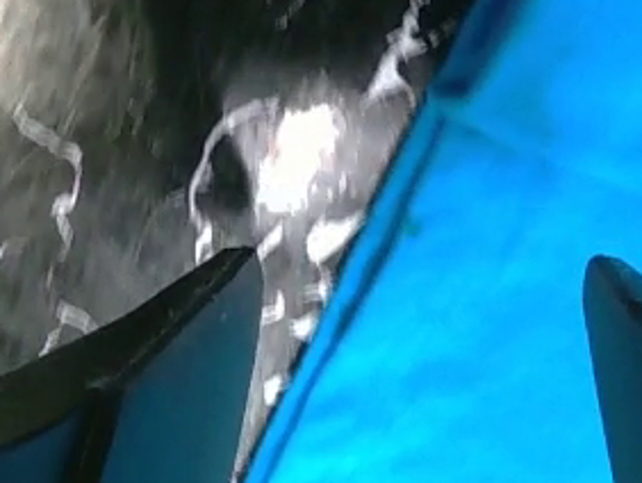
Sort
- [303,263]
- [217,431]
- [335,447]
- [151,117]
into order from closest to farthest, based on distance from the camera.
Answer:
[217,431], [151,117], [303,263], [335,447]

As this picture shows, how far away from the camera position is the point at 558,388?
19.7 centimetres

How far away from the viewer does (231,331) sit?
130mm

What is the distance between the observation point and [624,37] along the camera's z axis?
0.144m

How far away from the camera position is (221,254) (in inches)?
5.69

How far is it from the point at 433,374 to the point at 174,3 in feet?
0.312

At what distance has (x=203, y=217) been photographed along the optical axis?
0.161m

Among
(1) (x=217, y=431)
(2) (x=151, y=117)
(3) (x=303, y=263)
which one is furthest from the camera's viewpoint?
(3) (x=303, y=263)

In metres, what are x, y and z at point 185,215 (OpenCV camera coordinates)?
(-0.023, -0.005, 0.160)

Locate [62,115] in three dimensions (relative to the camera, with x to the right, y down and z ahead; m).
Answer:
(-0.041, -0.020, 0.147)

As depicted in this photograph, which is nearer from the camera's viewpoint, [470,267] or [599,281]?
[599,281]

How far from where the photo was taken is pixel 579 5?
0.141 metres

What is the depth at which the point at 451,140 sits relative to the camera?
15.5 cm

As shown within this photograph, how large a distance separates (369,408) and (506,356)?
0.102 feet

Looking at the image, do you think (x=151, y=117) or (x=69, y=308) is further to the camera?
(x=69, y=308)

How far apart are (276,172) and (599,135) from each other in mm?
59

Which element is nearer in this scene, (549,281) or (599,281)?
(599,281)

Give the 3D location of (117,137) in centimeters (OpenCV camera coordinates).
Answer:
(-3.3, -1.7, 15.0)

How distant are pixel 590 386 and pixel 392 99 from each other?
0.089m

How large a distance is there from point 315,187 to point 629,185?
6.0 cm

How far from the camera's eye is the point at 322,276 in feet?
0.562

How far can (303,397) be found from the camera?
0.189 meters

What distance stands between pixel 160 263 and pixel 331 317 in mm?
35
